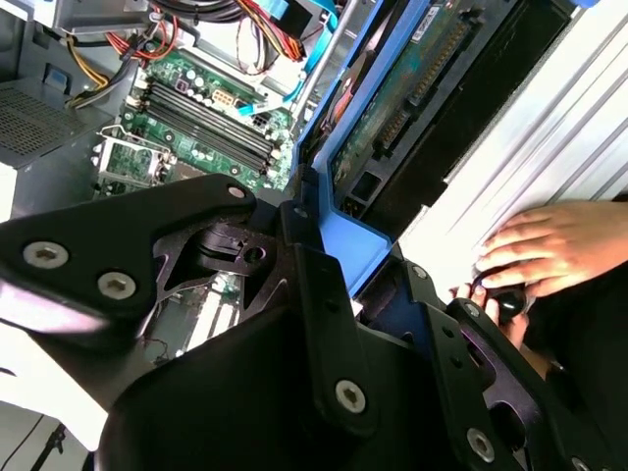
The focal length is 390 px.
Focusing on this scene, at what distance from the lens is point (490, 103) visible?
11.3cm

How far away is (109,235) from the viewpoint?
0.246 ft

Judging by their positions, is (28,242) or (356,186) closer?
(28,242)

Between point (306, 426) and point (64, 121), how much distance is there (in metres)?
0.392

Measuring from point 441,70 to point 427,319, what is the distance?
7.1 cm

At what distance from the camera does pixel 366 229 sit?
4.96 inches

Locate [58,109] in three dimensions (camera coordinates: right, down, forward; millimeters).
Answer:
(-241, -118, 364)

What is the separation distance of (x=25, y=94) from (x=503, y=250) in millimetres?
515

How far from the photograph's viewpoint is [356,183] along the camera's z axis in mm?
132

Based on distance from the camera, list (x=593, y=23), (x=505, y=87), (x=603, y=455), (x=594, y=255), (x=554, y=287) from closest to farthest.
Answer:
(x=603, y=455), (x=505, y=87), (x=593, y=23), (x=594, y=255), (x=554, y=287)

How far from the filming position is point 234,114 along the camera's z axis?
38.4 centimetres

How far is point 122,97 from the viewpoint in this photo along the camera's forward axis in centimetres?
39.3

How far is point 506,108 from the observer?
0.395 m

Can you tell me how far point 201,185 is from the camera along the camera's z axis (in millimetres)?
104

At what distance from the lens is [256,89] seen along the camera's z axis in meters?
0.385

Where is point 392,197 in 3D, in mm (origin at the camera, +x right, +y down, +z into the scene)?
(27, -12, 131)

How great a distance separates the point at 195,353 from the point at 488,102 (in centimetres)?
10.4

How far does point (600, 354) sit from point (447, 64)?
610 millimetres

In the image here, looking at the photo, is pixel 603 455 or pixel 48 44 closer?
pixel 603 455

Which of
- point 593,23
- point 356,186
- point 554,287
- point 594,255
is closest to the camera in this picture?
point 356,186

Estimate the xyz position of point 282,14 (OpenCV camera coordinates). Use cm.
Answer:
(-1.4, -9.7, 17.0)

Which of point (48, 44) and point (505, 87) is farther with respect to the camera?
point (48, 44)
